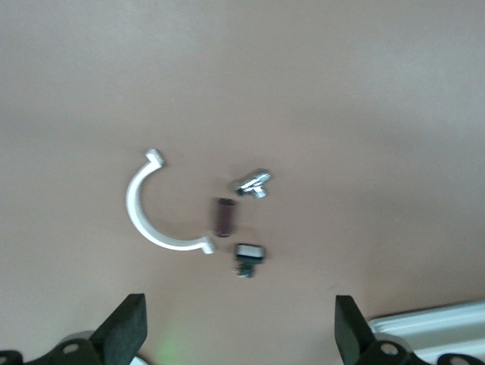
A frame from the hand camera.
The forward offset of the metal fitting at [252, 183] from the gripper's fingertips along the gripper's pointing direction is 14.1 in.
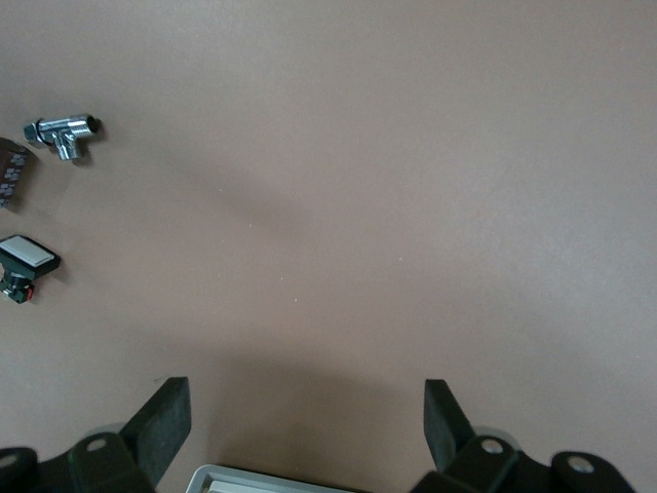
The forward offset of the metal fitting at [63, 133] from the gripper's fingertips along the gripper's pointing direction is 7.9 in.
